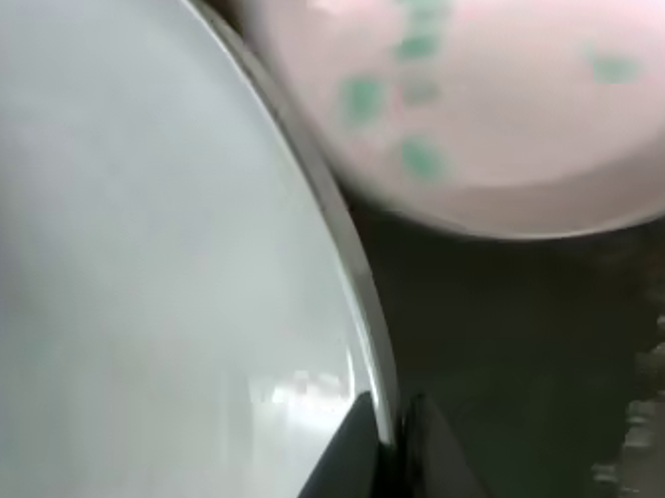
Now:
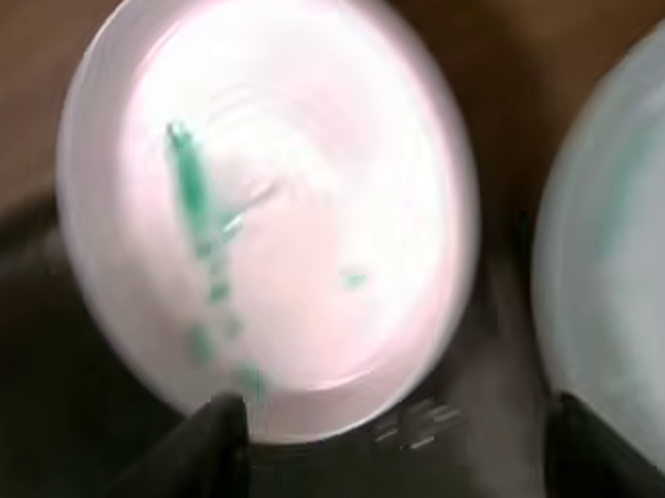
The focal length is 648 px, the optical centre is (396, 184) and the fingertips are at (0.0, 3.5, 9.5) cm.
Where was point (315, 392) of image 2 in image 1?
[507, 188]
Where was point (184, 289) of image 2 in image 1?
[363, 33]
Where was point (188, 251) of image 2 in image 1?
out of view
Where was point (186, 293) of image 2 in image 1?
[364, 39]
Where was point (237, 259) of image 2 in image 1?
[461, 13]
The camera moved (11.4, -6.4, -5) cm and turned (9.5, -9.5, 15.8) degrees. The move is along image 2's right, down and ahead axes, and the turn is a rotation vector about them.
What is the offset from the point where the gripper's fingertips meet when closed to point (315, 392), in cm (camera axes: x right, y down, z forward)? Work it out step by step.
Match in image 1: (507, 188)
Lens distortion: small
With the camera's turn undone = (507, 188) rotated by (-9.5, 9.5, -15.8) degrees = (635, 250)
Shift in x = 635 - 315 = 320 px
Pixels from centre = 635 - 396 = 239 px
Depth = (focal length * move right - pixels from centre * move ahead) / shift = (648 * 11.4 - 239 * (-5)) / 320 = (7387.2 - (-1195)) / 320 = 8582.2 / 320 = 26.8 cm
Right of the camera = (x - centre x) * depth / focal length = (315 - 396) * 26.8 / 648 = -3.4 cm
Down from the camera = (y - centre y) * depth / focal length = (392 - 184) * 26.8 / 648 = 8.6 cm
From the fingertips = (right, down, depth) - fingertips = (-3.4, 8.6, 26.8) - (0.0, 3.5, 9.5) = (-3.4, 5.1, 17.3) cm
Is that point where the fingertips would close? no
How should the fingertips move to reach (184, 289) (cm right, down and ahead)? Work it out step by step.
Match in image 1: (363, 33)
Lens distortion: small
With the camera's turn undone = (363, 33) rotated by (-9.5, 9.5, -15.8) degrees = (445, 142)
Shift in x = 445 - 184 = 261 px
Pixels from centre = 445 - 396 = 49 px
Depth = (focal length * move right - pixels from centre * move ahead) / shift = (648 * 11.4 - 49 * (-5)) / 261 = (7387.2 - (-245)) / 261 = 7632.2 / 261 = 29.2 cm
Right of the camera = (x - centre x) * depth / focal length = (184 - 396) * 29.2 / 648 = -9.6 cm
Down from the camera = (y - centre y) * depth / focal length = (289 - 184) * 29.2 / 648 = 4.7 cm
From the fingertips = (right, down, depth) - fingertips = (-9.6, 4.7, 29.2) - (0.0, 3.5, 9.5) = (-9.6, 1.2, 19.7) cm
Is that point where the fingertips would close? no
